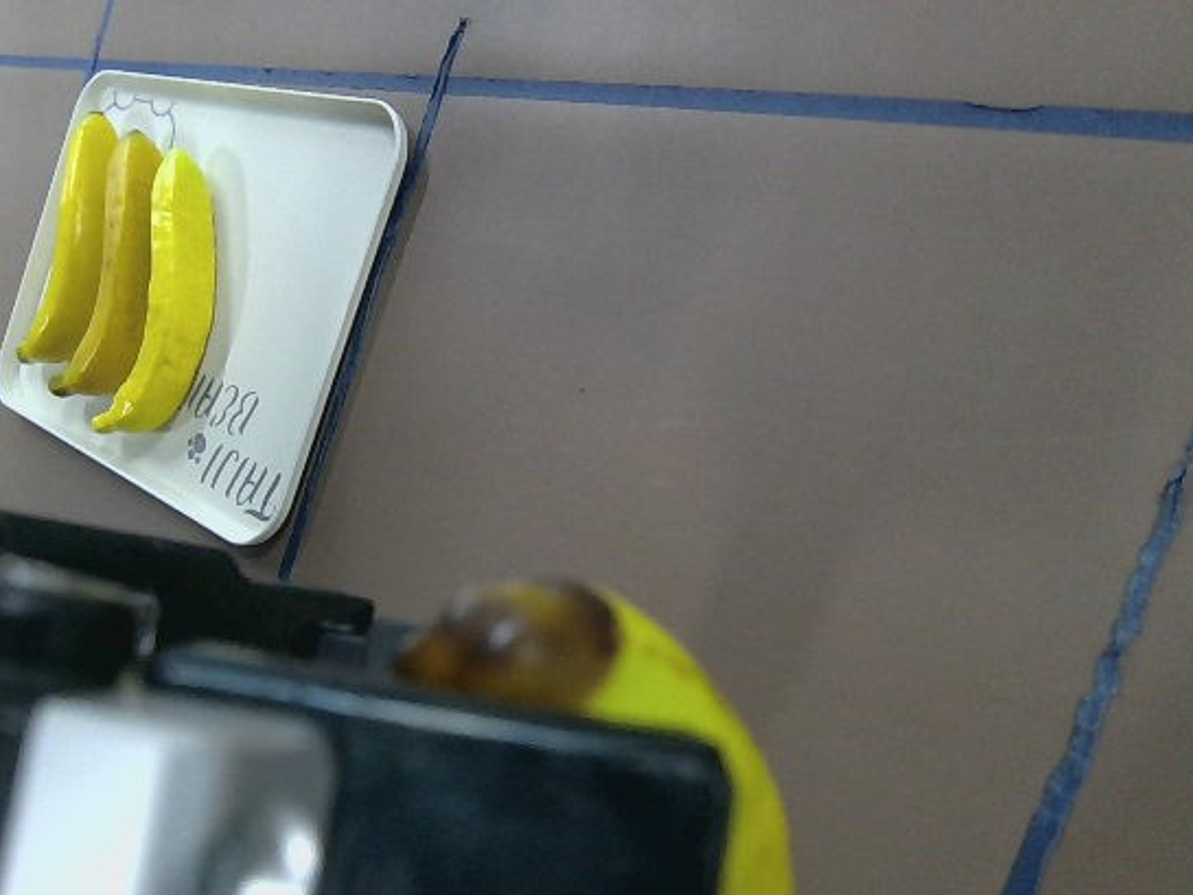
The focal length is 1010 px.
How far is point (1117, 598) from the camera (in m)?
0.329
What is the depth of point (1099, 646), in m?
0.330
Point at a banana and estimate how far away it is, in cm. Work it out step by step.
Pixel: (71, 289)
Edges: (47, 359), (106, 121)
Size in the image = √((106 - 47)² + (359 - 121)²) = 245 px
Physical size ≈ 17.7 cm
Depth = focal length × physical size / size in the image = 1010 × 17.7 / 245 = 73.0 cm
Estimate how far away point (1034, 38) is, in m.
0.369
